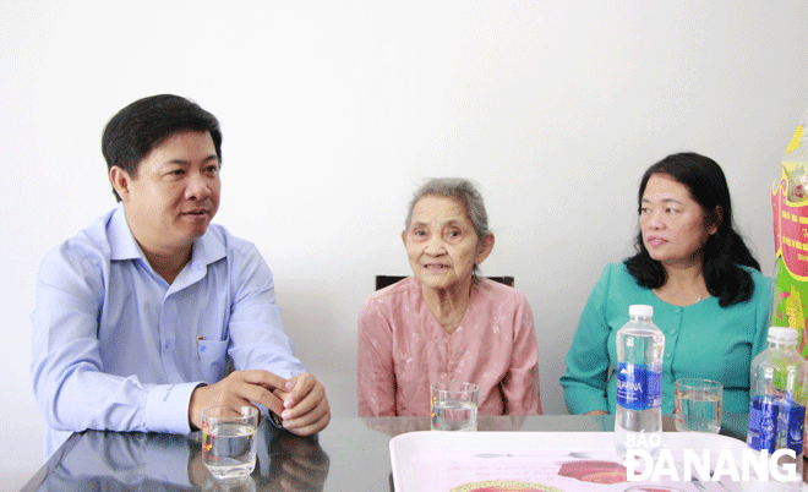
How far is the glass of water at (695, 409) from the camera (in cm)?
116.0
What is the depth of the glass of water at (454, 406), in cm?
111.9
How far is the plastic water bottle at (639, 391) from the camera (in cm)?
102.2
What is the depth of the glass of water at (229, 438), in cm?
92.6
